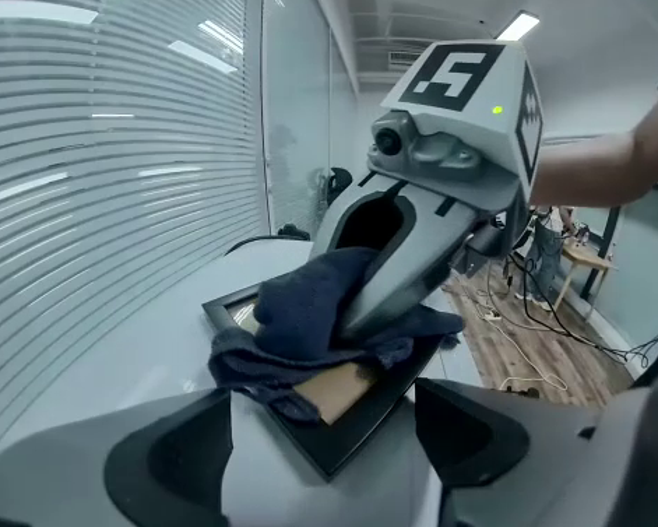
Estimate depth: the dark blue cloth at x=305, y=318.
In camera coordinates, the dark blue cloth at x=305, y=318 has a depth of 10.7 cm.
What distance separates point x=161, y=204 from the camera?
The camera sees point x=161, y=204 at a depth of 34.6 cm.
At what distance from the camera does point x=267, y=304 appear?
From the lens, point x=267, y=304 is about 10.6 cm away.
